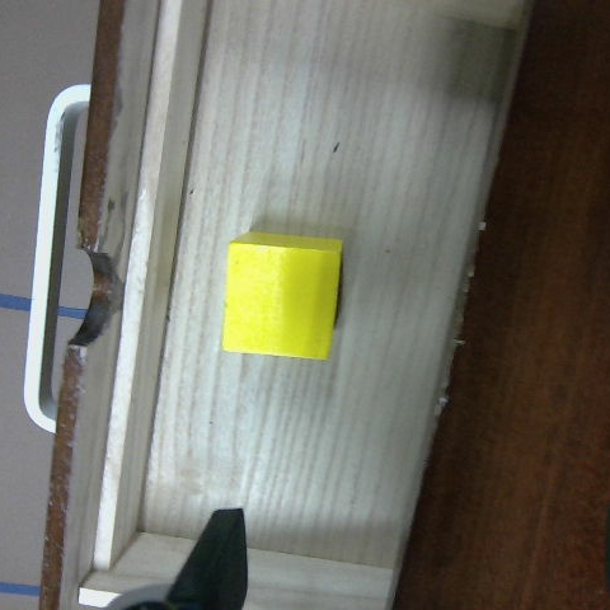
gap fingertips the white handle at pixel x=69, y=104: 227 mm
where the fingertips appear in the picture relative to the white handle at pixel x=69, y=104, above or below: below
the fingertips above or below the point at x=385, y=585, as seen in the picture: above
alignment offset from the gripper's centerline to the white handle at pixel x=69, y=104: left 147 mm and up 134 mm
